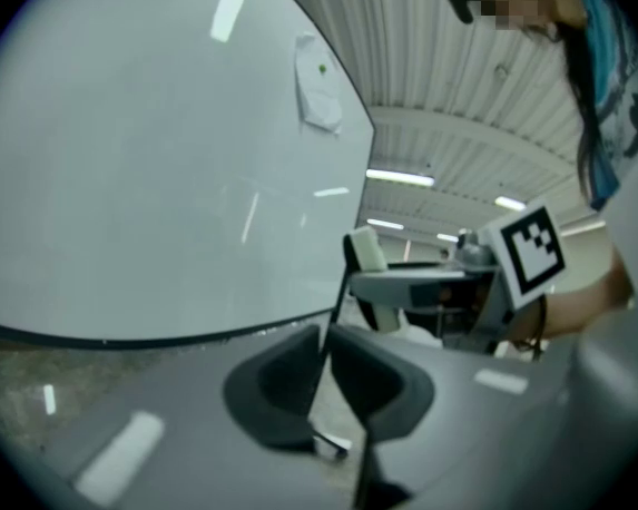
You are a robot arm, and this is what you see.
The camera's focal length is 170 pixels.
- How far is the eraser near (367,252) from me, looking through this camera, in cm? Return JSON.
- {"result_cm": 16.3}
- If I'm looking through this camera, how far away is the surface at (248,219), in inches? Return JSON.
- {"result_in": 12.1}
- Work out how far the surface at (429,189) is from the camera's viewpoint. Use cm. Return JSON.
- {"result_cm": 313.6}
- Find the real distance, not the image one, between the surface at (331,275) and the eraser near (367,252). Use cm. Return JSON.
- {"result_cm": 46.7}
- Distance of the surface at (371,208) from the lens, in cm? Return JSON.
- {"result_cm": 455.0}
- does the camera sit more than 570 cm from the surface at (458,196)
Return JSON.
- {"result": false}
